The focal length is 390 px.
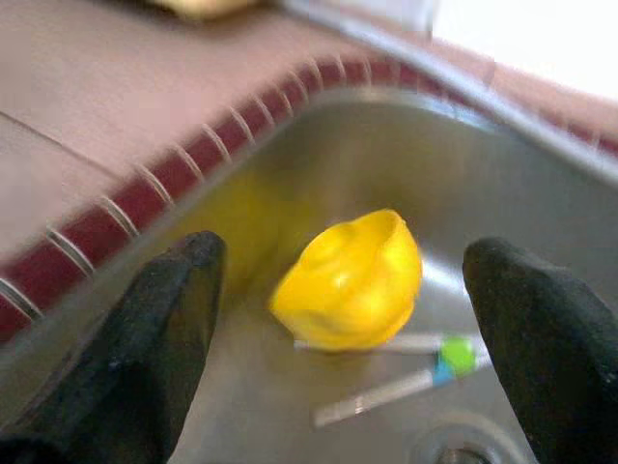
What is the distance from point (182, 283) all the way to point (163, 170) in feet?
0.313

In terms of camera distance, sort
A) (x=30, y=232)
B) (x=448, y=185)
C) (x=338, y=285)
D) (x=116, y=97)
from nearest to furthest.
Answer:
(x=30, y=232) → (x=116, y=97) → (x=338, y=285) → (x=448, y=185)

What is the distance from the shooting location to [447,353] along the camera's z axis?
29.1cm

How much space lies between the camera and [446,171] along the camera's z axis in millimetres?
267

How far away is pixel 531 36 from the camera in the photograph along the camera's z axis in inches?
10.76

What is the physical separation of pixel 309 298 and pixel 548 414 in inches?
6.94

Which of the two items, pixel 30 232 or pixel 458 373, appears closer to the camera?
pixel 30 232

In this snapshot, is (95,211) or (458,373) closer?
(95,211)

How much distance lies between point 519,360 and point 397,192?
22.1 centimetres

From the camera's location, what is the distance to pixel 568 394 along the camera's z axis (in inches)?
2.44

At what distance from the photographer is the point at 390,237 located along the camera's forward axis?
9.29 inches

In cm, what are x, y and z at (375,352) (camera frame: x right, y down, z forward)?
(5.0, 9.3, 28.4)

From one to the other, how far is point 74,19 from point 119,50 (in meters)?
0.041

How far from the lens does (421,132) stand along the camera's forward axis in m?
0.258

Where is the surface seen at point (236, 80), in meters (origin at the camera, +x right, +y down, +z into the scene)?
(-0.038, -0.076, 0.204)

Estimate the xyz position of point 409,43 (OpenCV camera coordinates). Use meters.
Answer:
(0.074, -0.131, 0.278)

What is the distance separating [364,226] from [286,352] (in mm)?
106

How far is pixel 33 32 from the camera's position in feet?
0.661

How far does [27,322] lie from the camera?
0.112 meters

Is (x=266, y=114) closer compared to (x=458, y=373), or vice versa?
(x=266, y=114)

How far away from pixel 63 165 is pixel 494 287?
0.490 ft

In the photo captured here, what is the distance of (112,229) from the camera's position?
134mm

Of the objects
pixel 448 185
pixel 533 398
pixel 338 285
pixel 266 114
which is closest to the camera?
pixel 533 398
